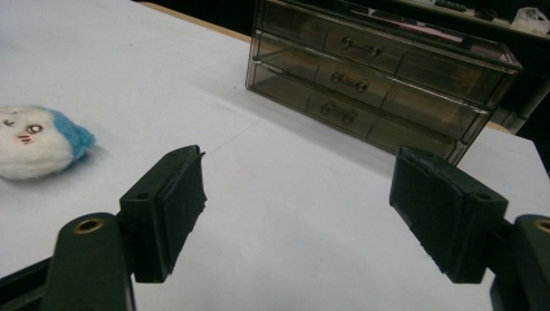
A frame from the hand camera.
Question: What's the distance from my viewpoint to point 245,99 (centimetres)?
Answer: That's 32 centimetres.

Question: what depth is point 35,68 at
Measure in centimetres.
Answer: I'd say 29 centimetres.

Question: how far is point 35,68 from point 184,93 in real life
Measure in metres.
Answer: Estimated: 0.15 metres.

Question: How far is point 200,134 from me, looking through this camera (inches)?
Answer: Estimated at 10 inches.

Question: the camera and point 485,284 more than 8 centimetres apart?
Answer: Yes

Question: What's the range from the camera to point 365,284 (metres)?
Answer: I'd estimate 0.16 metres.

